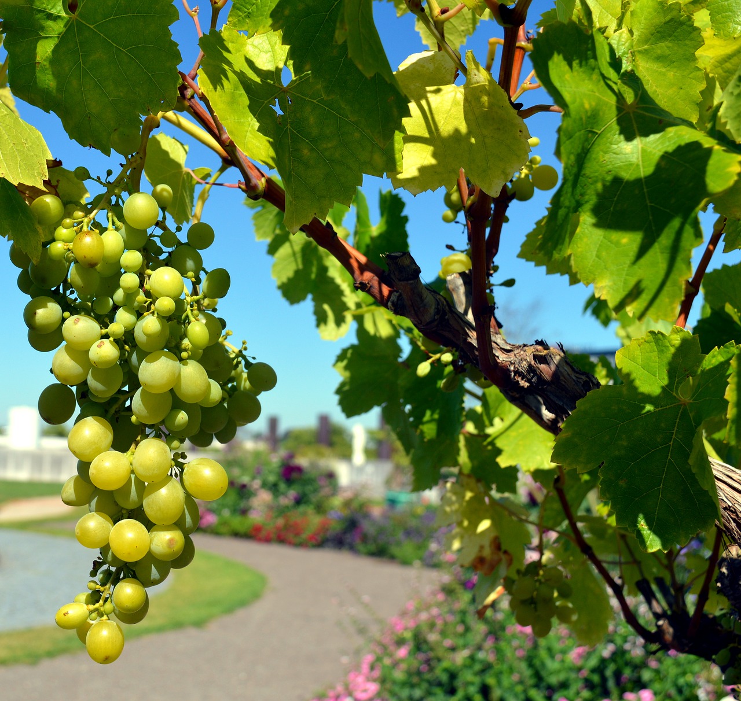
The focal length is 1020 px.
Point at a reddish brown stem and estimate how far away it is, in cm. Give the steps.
Location: (480, 280)
Edges: (477, 185), (487, 377)
Apparent size = √((487 - 477)² + (377 - 185)²) = 192 px
Actual size ≈ 8.2 cm
Depth = focal length × actual size / apparent size = 1020 × 8.2 / 192 = 43.6 cm
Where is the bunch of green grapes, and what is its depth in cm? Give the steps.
Location: (132, 388)
Edges: (118, 655), (132, 140)
Apparent size = √((132 - 118)² + (655 - 140)²) = 515 px
Actual size ≈ 21.6 cm
Depth = focal length × actual size / apparent size = 1020 × 21.6 / 515 = 42.8 cm
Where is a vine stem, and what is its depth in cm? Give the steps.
Location: (600, 564)
Edges: (553, 483), (647, 641)
Apparent size = √((647 - 553)² + (641 - 483)²) = 184 px
Actual size ≈ 10.5 cm
Depth = focal length × actual size / apparent size = 1020 × 10.5 / 184 = 58.2 cm
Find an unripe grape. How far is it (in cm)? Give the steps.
Location: (90, 438)
Edges: (70, 452), (110, 424)
Apparent size = √((110 - 70)² + (452 - 424)²) = 49 px
Actual size ≈ 2.0 cm
Depth = focal length × actual size / apparent size = 1020 × 2.0 / 49 = 41.6 cm
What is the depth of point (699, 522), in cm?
42.9
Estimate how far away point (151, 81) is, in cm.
41.4
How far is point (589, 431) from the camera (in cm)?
43.9
